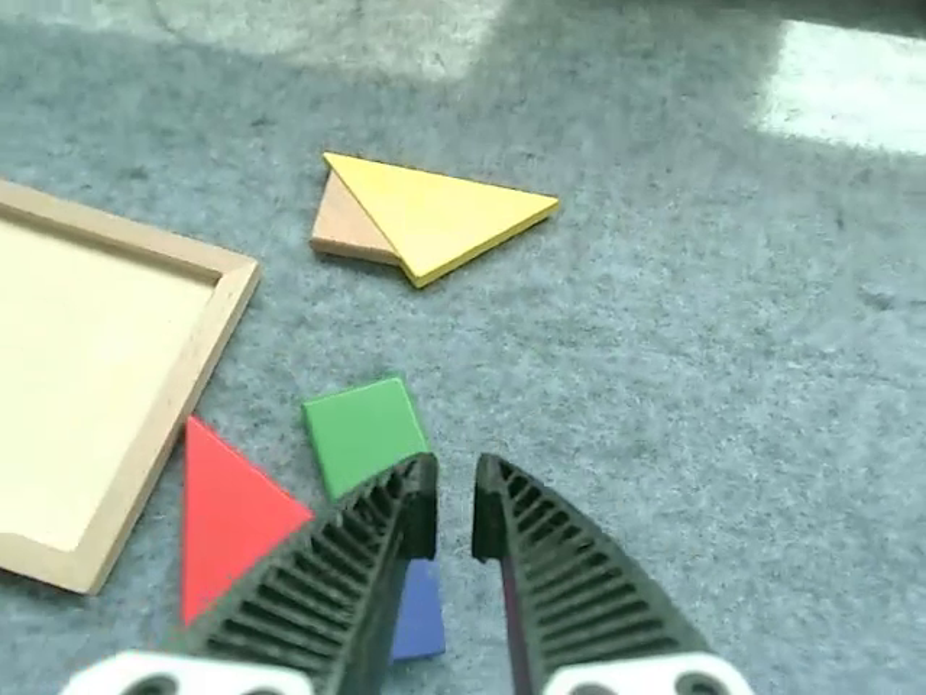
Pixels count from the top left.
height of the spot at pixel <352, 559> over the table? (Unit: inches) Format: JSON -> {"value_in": 4.6}
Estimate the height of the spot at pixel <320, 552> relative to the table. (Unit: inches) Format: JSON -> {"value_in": 4.6}
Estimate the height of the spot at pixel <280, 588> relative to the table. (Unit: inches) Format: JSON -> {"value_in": 4.9}
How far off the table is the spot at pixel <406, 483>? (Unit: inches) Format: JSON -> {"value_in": 4.1}
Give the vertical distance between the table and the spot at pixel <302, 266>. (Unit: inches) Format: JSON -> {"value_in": 0.0}
